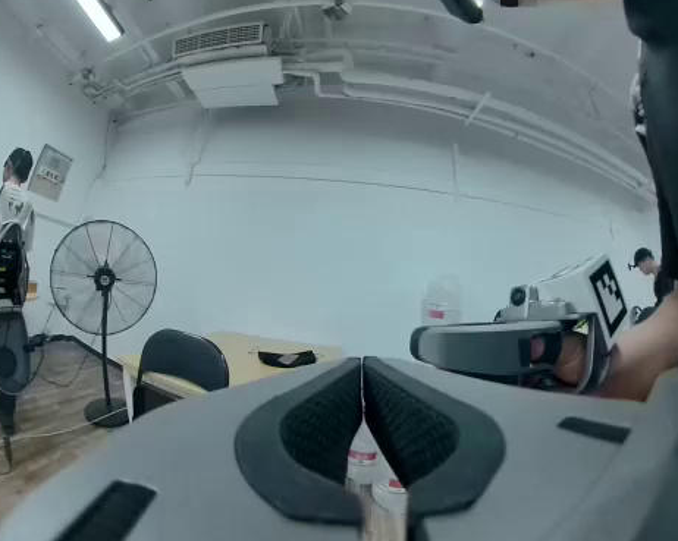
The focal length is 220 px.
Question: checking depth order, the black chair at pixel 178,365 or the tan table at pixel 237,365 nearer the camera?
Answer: the black chair

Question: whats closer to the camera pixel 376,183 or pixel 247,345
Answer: pixel 247,345

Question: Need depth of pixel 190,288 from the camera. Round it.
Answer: 1.9 m

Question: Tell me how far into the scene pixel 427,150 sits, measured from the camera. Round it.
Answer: 1.9 m

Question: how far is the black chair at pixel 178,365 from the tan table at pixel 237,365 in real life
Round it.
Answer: 0.3 m

